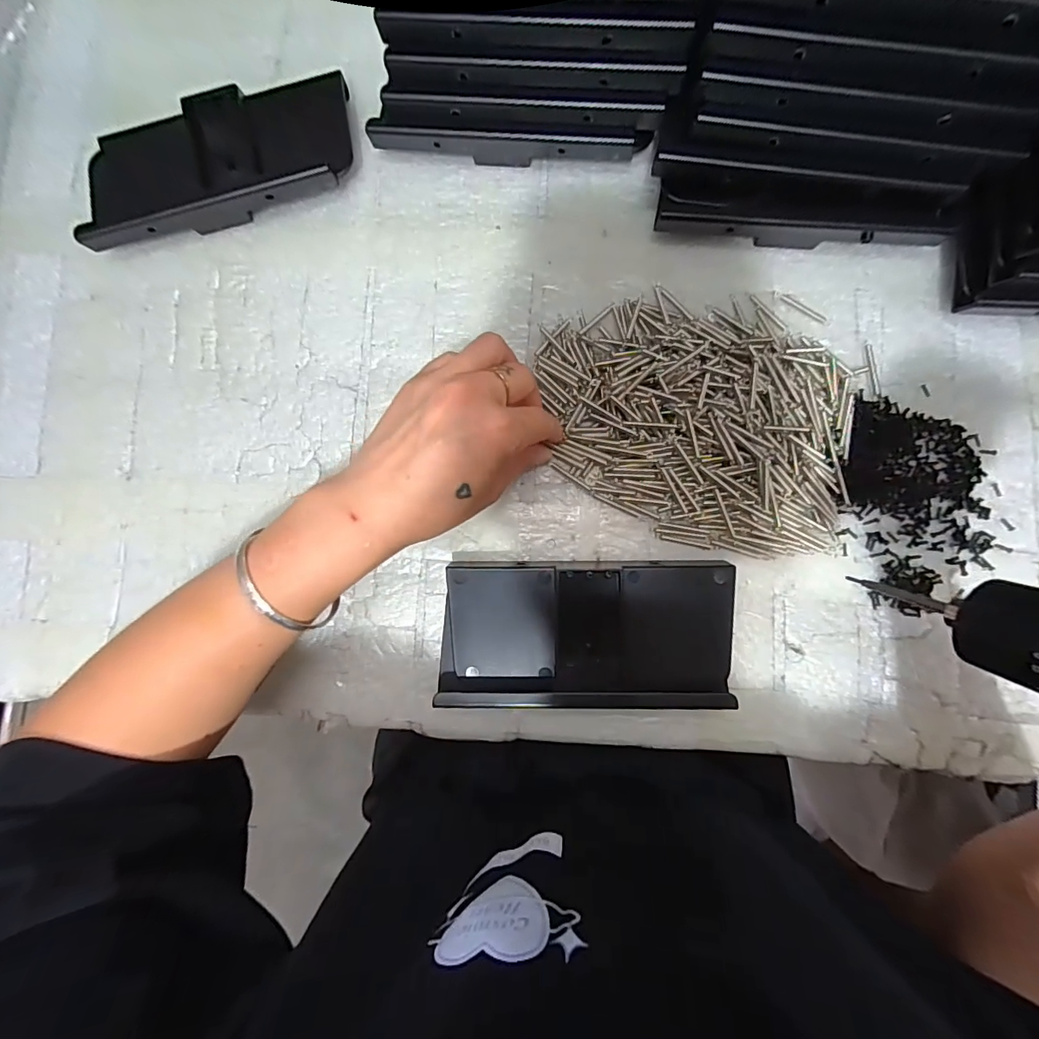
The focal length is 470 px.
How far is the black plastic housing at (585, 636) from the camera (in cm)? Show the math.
Edges: (442, 634), (733, 634)
Actual size ≈ 17.2 cm
Size in the image = 733 - 442 = 291 px
Depth = focal length · actual size / size in the image = 470 · 17.2 / 291 = 27.8 cm
